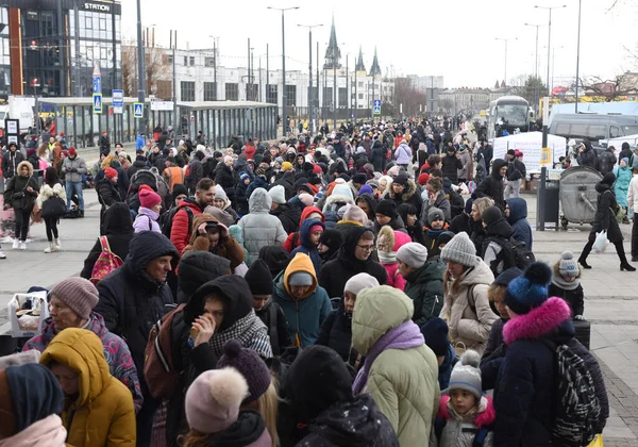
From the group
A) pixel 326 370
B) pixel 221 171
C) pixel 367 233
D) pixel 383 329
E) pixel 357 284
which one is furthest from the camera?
pixel 221 171

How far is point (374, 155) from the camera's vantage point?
30.5 m

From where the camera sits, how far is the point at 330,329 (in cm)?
622

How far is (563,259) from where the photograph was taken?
755 cm

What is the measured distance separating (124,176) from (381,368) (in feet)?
45.2

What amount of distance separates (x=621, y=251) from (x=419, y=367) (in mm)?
12188

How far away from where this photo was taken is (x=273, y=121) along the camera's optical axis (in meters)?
59.2

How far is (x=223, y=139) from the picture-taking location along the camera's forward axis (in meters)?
47.3

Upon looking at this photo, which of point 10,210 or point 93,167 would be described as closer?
point 10,210

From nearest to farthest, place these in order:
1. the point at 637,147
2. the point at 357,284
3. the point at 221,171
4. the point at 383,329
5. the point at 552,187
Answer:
the point at 383,329
the point at 357,284
the point at 221,171
the point at 552,187
the point at 637,147

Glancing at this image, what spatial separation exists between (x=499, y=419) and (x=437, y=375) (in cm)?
39

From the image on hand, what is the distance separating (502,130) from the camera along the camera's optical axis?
5634 centimetres

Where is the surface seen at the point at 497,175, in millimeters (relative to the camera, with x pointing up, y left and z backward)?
(770, -2836, -15188)

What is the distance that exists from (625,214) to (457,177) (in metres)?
4.74

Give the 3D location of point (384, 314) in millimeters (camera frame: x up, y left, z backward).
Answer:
(-462, -332, -4844)

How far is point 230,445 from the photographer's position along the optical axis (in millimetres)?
3666

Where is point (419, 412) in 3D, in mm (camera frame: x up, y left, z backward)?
(-956, -509, -4832)

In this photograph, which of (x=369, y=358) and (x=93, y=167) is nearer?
(x=369, y=358)

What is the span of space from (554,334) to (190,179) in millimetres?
14613

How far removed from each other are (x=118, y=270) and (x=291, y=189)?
9.41 m

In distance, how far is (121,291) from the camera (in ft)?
19.3

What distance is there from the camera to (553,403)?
16.2ft

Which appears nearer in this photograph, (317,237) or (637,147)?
(317,237)
